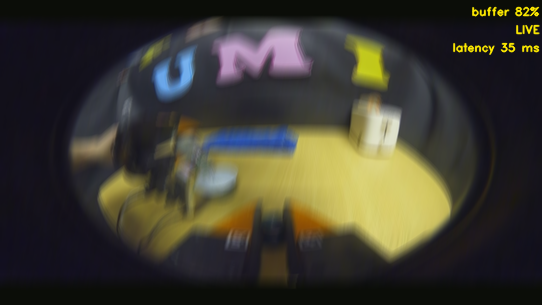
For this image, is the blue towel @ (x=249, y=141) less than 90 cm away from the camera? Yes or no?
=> yes
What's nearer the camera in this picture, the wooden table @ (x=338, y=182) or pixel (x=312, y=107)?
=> the wooden table @ (x=338, y=182)
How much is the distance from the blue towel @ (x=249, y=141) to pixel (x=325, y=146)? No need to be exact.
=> roughly 27 cm
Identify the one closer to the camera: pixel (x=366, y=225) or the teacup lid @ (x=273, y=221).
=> the teacup lid @ (x=273, y=221)
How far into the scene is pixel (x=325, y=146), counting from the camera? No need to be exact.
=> roughly 46 cm
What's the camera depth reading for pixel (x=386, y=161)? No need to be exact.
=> roughly 31 cm
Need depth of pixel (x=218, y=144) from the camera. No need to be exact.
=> roughly 50 cm
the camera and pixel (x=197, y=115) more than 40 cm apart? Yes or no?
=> yes
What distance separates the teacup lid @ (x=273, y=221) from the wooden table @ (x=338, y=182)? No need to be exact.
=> roughly 22 cm
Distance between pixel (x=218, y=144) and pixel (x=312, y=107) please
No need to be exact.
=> roughly 42 cm
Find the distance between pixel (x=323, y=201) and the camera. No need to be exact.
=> roughly 24 cm
